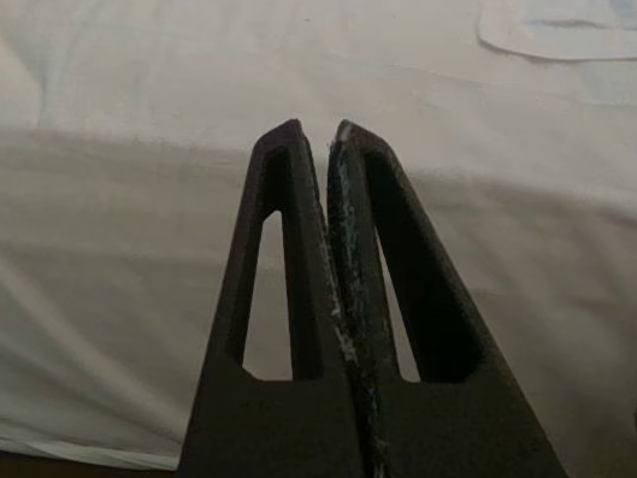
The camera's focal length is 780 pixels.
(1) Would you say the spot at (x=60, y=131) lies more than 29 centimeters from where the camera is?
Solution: Yes
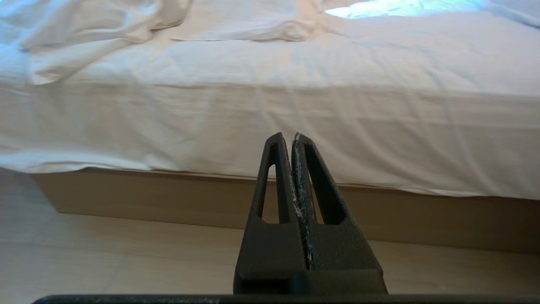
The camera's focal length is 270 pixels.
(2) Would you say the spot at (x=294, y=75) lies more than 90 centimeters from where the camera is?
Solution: No
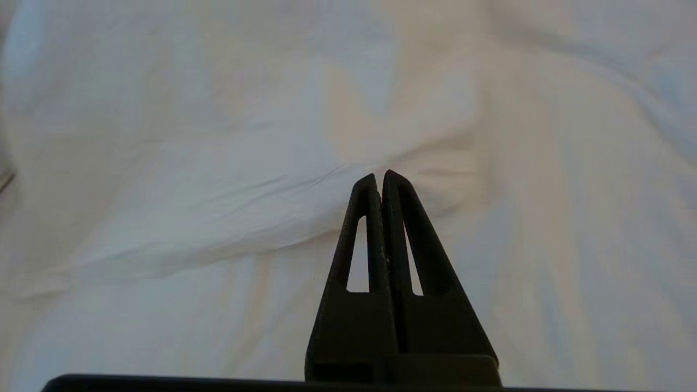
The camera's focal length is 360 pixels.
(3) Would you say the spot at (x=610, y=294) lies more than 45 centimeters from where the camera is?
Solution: No
